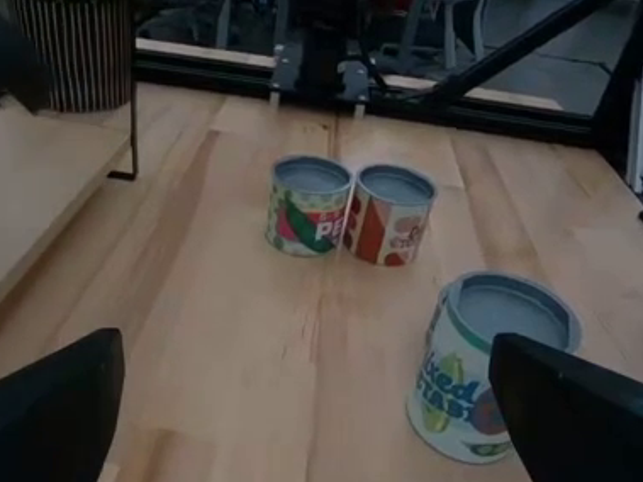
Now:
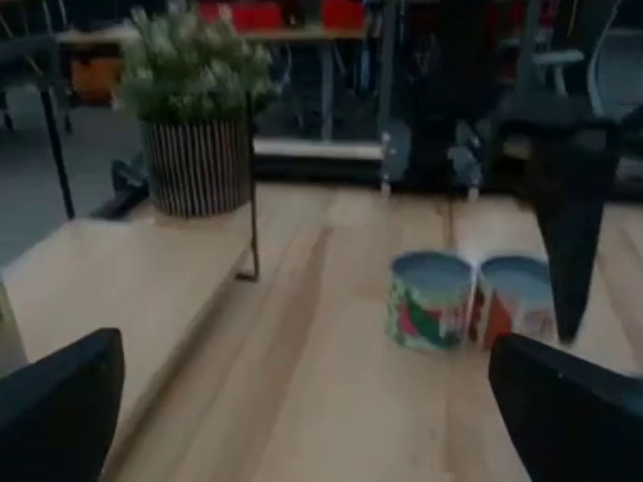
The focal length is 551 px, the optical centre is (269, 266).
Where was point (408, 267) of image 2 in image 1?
[289, 171]
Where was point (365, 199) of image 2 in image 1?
[253, 108]
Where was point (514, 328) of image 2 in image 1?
[387, 235]
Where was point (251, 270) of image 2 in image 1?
[130, 168]
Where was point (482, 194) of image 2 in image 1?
[368, 113]
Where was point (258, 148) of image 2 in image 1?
[142, 42]
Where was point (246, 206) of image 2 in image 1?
[127, 103]
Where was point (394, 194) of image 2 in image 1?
[283, 105]
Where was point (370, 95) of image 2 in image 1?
[268, 12]
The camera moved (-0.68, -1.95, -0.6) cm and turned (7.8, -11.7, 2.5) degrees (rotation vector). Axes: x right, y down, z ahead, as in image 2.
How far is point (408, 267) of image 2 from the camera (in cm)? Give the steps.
Match in image 1: (289, 171)
Lens distortion: small
Corrected for the turn = (289, 171) rotated by (-7.8, 11.7, -2.5) degrees = (400, 242)
Disparity in y = 242 - 267 = -25 px
Pixels from centre = 242 - 266 = -24 px
Depth = (focal length · move down - pixels from centre · move ahead) / disparity = (551 · (-1.95) - (-24) · (-0.6)) / (-25) = (-1074.45 - 14.4) / (-25) = -1088.85 / (-25) = 43.6 cm
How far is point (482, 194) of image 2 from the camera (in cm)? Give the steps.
Match in image 1: (368, 113)
Lens distortion: small
Corrected for the turn = (368, 113) rotated by (-7.8, 11.7, -2.5) degrees = (480, 178)
Disparity in y = 178 - 194 = -16 px
Pixels from centre = 178 - 266 = -88 px
Depth = (focal length · move down - pixels from centre · move ahead) / disparity = (551 · (-1.95) - (-88) · (-0.6)) / (-16) = (-1074.45 - 52.8) / (-16) = -1127.25 / (-16) = 70.5 cm
